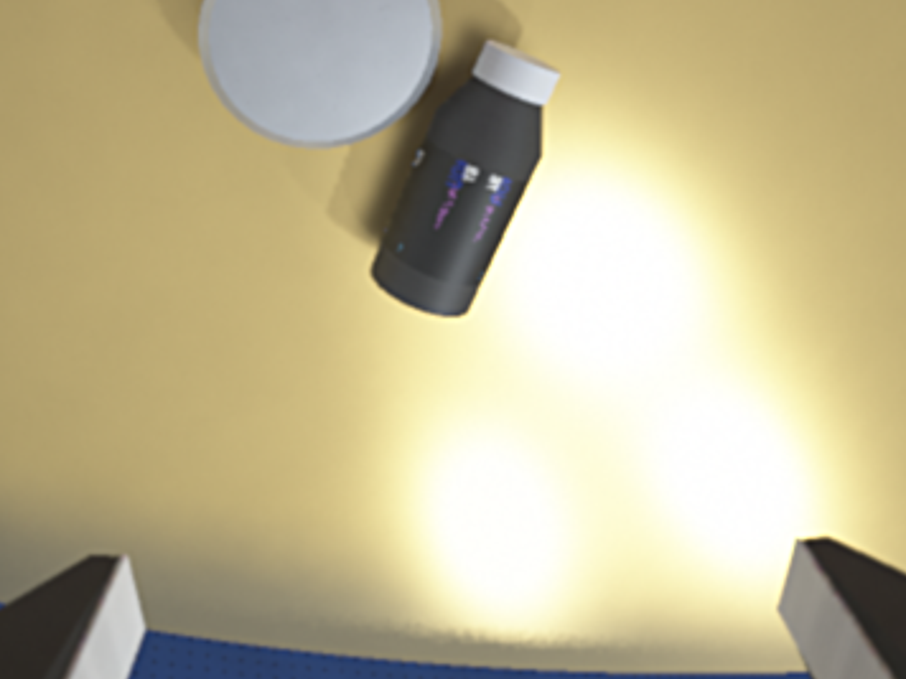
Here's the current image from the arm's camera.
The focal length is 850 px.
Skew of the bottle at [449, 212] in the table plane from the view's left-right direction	67°
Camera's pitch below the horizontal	57°
